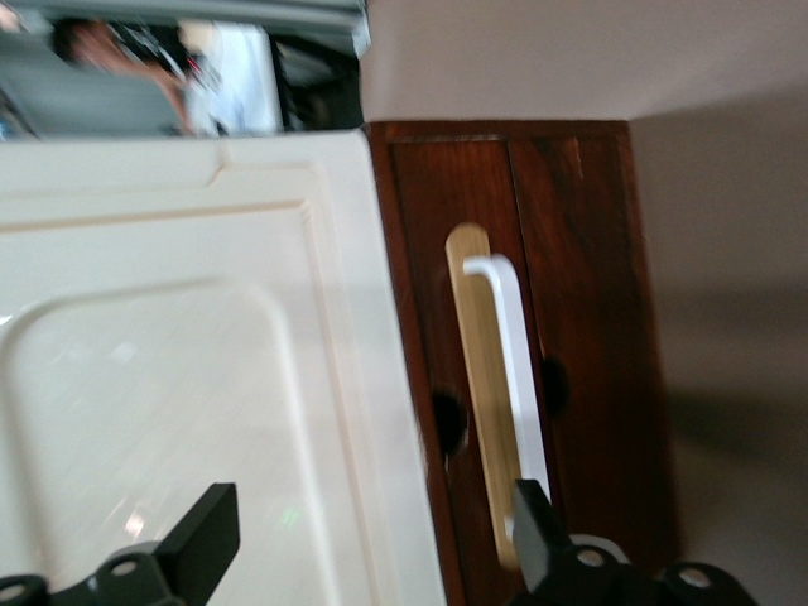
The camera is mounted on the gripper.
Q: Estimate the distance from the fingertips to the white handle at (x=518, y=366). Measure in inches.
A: roughly 4.6 in
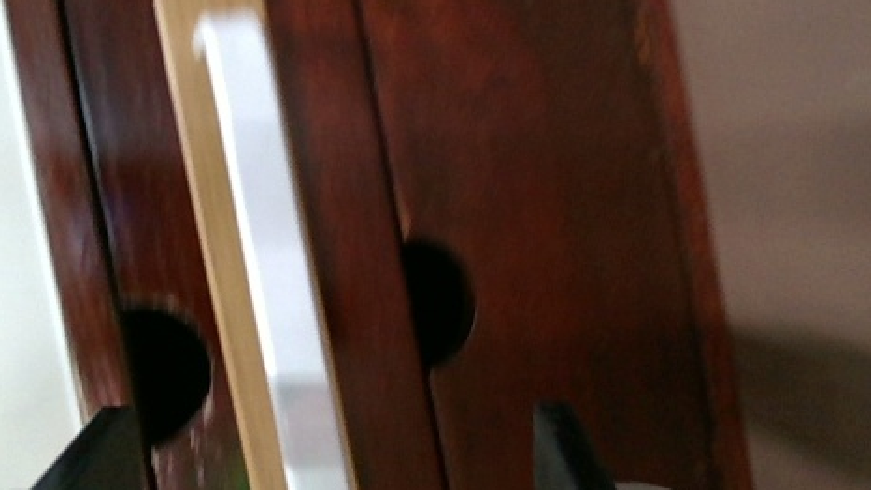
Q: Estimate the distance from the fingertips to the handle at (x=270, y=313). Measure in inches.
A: roughly 0.8 in
